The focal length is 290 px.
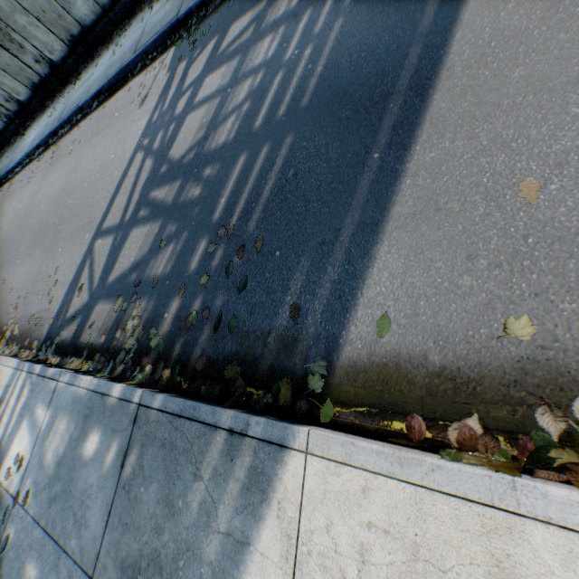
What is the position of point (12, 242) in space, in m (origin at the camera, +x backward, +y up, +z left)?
(-8.80, 1.42, 8.43)

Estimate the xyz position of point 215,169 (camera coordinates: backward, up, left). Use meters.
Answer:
(-3.84, 1.59, 0.98)

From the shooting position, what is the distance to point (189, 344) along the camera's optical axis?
2.98 metres

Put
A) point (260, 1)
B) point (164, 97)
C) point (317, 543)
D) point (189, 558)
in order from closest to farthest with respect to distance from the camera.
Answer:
1. point (317, 543)
2. point (189, 558)
3. point (260, 1)
4. point (164, 97)

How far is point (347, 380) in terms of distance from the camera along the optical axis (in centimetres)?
199

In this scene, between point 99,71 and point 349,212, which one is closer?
point 349,212

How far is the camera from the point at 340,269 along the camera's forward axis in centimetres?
231

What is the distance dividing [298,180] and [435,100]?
131 cm

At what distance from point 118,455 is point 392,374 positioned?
2.61 m

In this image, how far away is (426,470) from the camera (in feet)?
4.71

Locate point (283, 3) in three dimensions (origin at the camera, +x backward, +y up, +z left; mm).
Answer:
(-4367, 4319, 89)

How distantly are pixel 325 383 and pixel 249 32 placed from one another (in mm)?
5569

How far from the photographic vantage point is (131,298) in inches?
154

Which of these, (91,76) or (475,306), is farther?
(91,76)

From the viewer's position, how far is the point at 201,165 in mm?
4090

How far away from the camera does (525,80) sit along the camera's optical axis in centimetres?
201

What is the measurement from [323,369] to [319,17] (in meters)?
4.35

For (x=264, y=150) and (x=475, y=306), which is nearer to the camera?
(x=475, y=306)

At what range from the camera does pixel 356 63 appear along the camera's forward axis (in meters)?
3.02

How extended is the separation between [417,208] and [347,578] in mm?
2258

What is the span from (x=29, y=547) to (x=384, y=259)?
452 cm

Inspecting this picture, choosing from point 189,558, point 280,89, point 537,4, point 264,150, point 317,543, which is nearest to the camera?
point 317,543

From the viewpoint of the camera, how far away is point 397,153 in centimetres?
238
